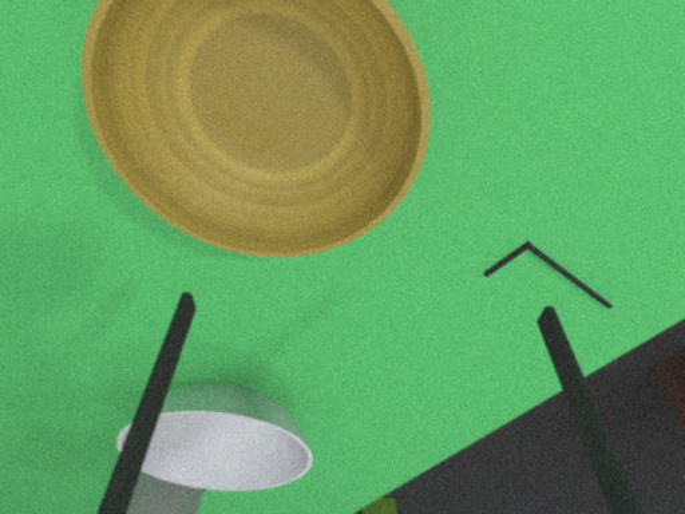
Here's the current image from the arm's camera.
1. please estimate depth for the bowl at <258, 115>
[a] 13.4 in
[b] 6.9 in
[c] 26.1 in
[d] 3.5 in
b
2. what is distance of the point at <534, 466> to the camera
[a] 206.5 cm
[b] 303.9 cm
a
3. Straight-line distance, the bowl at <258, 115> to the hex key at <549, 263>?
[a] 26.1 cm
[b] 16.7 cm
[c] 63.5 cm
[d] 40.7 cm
b
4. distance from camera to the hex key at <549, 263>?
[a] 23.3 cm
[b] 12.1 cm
a
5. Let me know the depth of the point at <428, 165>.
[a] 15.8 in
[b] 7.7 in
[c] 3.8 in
b
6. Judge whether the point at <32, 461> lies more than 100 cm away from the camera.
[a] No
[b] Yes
a
